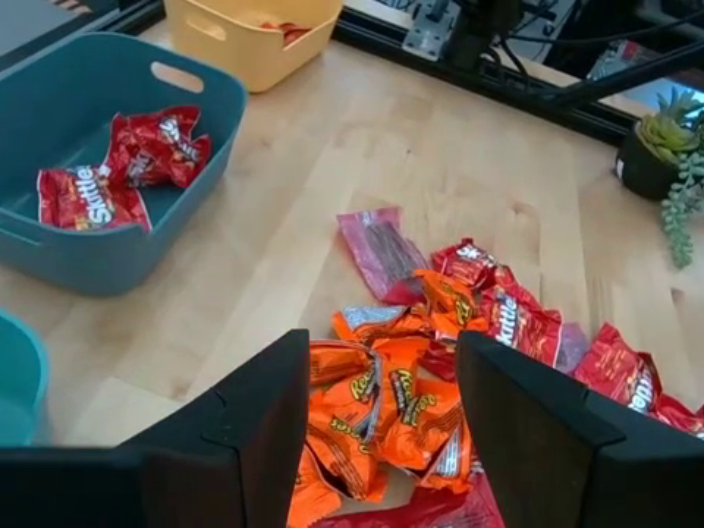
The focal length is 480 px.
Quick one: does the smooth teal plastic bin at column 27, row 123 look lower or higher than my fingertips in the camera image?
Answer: higher
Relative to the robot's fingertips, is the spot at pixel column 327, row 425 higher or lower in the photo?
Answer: lower
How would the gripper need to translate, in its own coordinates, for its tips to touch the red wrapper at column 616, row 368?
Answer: 7.9 inches to the right / 5.7 inches down / 9.0 inches forward
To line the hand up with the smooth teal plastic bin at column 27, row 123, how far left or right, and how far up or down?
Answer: 9.6 inches to the left / 1.5 inches up
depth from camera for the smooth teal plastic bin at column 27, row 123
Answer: 13.5 inches
